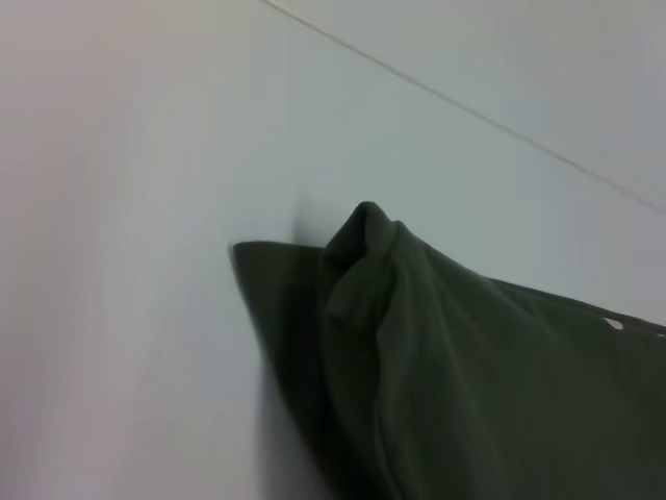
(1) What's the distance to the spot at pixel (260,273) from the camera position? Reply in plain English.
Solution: Roughly 23.5 centimeters from the viewpoint.
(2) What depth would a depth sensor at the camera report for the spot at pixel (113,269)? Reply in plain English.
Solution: I'd say 20.8 centimeters.
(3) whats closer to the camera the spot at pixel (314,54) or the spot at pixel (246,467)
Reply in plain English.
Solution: The spot at pixel (246,467), I think.
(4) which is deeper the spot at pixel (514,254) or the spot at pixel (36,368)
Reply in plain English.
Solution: The spot at pixel (514,254) is deeper.
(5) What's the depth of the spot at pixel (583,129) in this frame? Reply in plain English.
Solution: Estimated at 44.1 centimeters.
